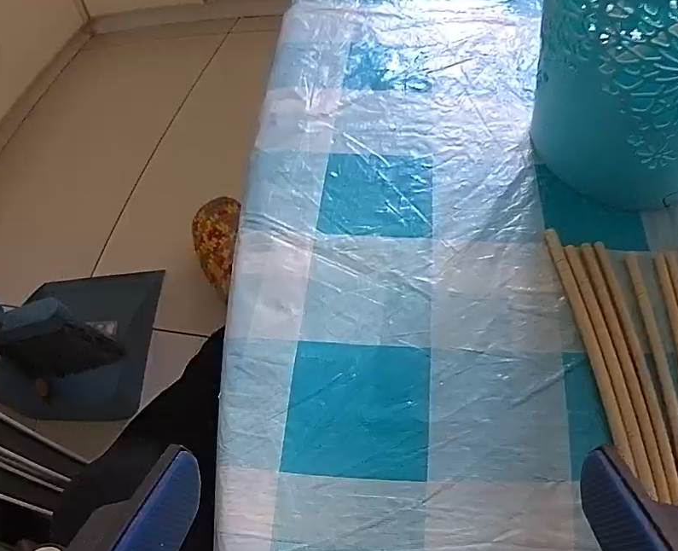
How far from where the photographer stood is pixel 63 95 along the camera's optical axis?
3.679 ft

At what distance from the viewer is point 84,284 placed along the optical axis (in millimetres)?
775

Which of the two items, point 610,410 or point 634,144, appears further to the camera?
point 634,144

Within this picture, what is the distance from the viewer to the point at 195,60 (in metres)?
1.101

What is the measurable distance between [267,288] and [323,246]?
3.3cm

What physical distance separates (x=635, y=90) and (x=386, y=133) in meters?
0.139

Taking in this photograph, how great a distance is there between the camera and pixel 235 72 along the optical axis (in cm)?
105.3

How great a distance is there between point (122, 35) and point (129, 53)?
0.125m

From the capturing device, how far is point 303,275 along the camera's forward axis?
0.235m

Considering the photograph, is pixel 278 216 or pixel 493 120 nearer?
pixel 278 216

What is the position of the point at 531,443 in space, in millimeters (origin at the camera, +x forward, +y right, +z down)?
(182, 73, 64)

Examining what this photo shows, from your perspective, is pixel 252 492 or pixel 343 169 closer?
pixel 252 492

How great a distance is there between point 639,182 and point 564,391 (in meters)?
0.113

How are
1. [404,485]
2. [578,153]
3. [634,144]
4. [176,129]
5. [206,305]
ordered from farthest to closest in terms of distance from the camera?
[176,129]
[206,305]
[578,153]
[634,144]
[404,485]

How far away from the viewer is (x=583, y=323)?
0.672 ft

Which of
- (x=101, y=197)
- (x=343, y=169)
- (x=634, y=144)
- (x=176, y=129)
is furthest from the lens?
(x=176, y=129)

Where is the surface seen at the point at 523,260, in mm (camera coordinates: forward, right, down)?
(230, 84, -7)

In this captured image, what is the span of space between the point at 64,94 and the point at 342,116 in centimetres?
113.5

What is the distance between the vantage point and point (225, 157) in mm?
908

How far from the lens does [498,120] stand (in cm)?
28.4

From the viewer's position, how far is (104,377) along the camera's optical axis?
650 millimetres

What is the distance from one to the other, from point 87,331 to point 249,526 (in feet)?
1.347

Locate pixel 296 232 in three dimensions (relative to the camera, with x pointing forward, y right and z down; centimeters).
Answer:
(24.9, -2.0, -2.1)
